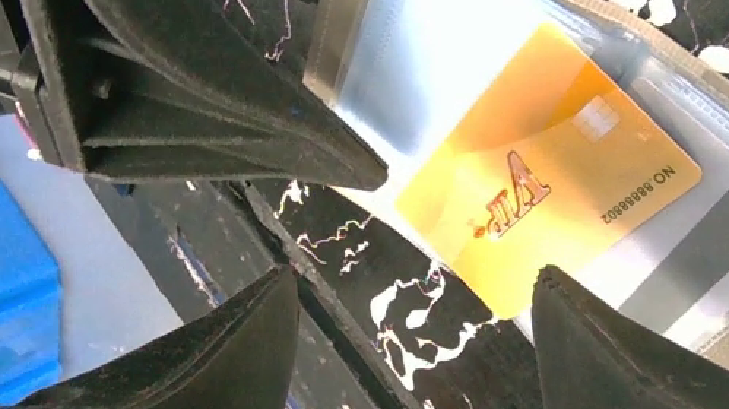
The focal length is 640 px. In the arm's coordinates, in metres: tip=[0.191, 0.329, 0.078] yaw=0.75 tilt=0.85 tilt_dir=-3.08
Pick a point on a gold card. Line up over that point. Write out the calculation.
Gold card: pixel (555, 168)
Where the gripper would land: (523, 213)
Offset right in the picture ≈ 0.009 m
Offset up in the picture ≈ 0.016 m
Picture right, in the arm's axes = (cos(yaw), sin(yaw)) = (cos(0.75), sin(0.75)) = (0.732, 0.682)
Picture up, in the arm's axes = (-sin(yaw), cos(yaw)) = (-0.682, 0.732)
Move = offset right · picture right + offset up · picture up = 0.009 · (0.732, 0.682) + 0.016 · (-0.682, 0.732) = (-0.004, 0.018) m
Target = tip + move = (0.191, 0.329) + (-0.004, 0.018) = (0.187, 0.347) m
Length of the move = √((-0.004)² + 0.018²) = 0.018 m
Lined up to begin with (within 0.02 m)? 0.018 < 0.02, so yes
